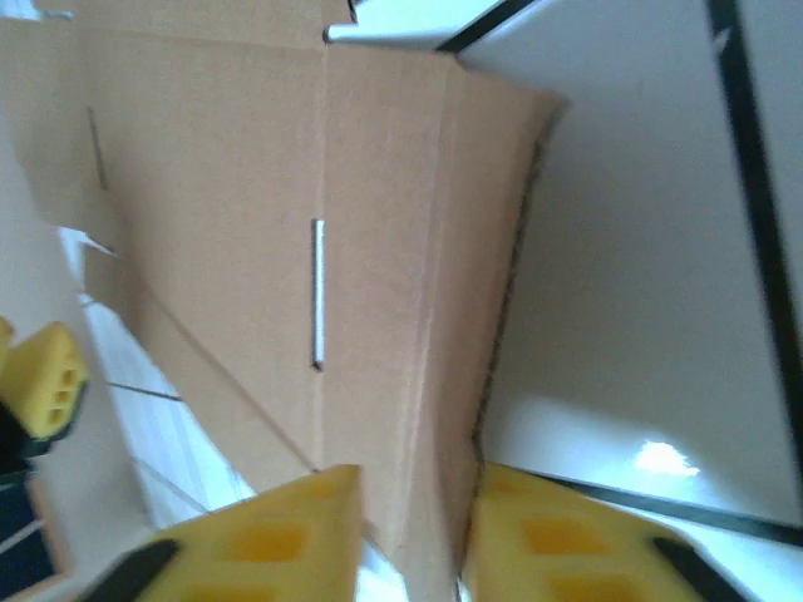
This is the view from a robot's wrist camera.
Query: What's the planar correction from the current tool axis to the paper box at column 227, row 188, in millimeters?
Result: 69 left / 28 up
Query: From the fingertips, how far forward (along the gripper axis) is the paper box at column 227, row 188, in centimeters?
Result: 12.2
